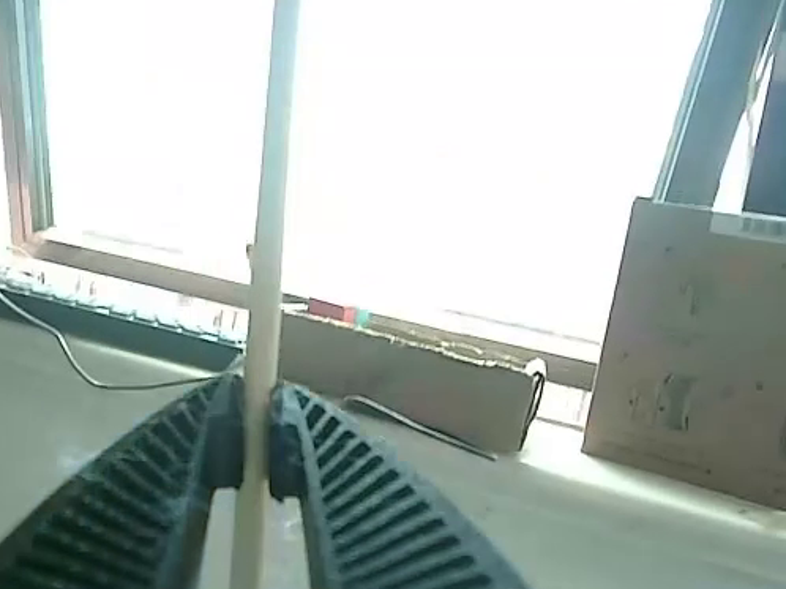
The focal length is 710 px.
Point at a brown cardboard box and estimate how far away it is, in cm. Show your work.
Location: (703, 352)
Endpoints: (685, 480), (721, 214)
Apparent span = √((721 - 685)² + (480 - 214)²) = 268 px
True span ≈ 17.9 cm
Distance = focal length × true span / apparent span = 710 × 17.9 / 268 = 47.4 cm
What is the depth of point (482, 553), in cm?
8.7
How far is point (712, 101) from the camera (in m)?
0.682
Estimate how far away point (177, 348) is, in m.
0.515
